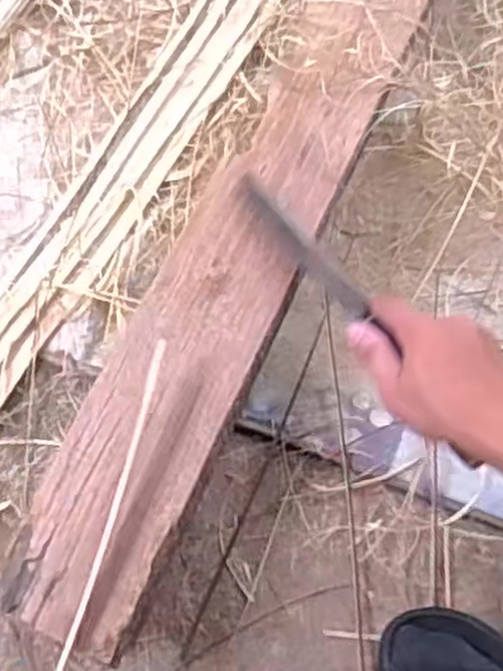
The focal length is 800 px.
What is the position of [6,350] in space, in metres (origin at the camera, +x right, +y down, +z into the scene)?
(-0.223, 0.013, 0.733)

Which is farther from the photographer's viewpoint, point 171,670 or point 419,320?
point 171,670

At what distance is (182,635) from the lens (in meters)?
0.642

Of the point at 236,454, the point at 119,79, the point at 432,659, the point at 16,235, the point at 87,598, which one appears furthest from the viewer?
the point at 119,79

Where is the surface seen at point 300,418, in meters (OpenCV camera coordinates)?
(0.043, 0.073, 0.706)

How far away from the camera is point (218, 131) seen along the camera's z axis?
821 mm

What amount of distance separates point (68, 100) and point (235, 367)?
416 millimetres

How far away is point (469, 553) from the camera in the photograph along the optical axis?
2.195 ft

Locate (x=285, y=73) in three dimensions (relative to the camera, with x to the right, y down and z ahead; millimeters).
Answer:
(32, -244, 751)

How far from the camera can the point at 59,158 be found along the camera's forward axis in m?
0.848

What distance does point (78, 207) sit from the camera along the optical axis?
0.805 meters

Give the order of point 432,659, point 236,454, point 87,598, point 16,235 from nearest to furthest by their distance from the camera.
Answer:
point 87,598
point 432,659
point 236,454
point 16,235

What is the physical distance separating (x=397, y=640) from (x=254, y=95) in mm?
549

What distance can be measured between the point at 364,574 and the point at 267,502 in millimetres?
99

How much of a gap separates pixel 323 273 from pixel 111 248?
228 millimetres

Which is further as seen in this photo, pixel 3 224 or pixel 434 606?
pixel 3 224

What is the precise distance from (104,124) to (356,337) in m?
0.430

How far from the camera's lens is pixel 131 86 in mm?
881

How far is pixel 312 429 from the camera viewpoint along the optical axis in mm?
698

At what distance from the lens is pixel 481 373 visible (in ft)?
1.720

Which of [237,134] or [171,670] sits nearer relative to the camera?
[171,670]

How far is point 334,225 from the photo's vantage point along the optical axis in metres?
0.812

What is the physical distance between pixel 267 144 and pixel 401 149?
164 millimetres
